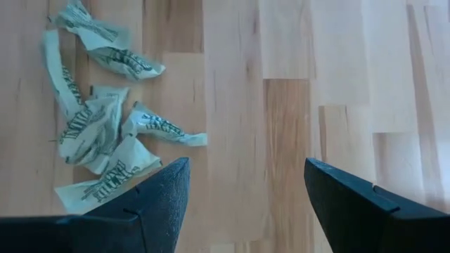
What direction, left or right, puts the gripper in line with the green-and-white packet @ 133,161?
Left.
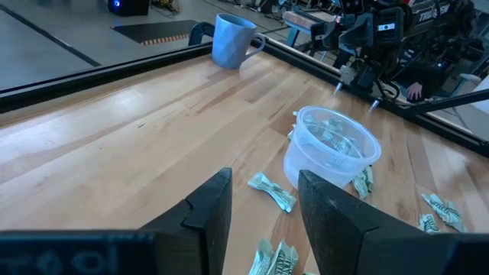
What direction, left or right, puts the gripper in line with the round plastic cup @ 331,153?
Right.
